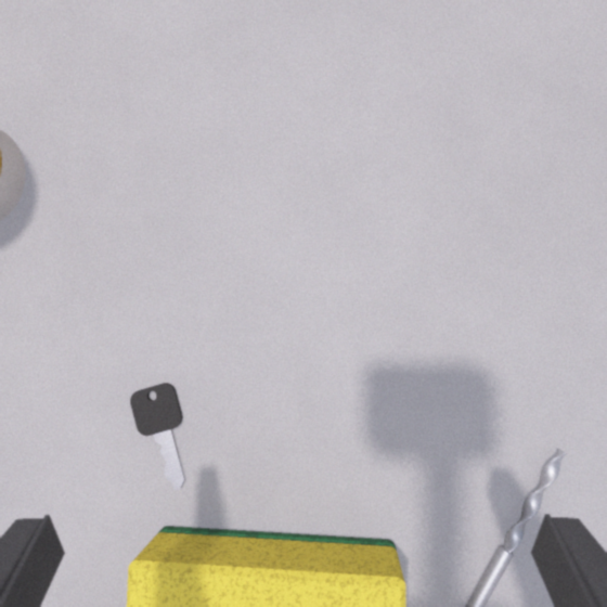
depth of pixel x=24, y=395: 8.2in
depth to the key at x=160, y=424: 7.9in
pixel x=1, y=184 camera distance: 7.9in
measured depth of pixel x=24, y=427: 8.2in
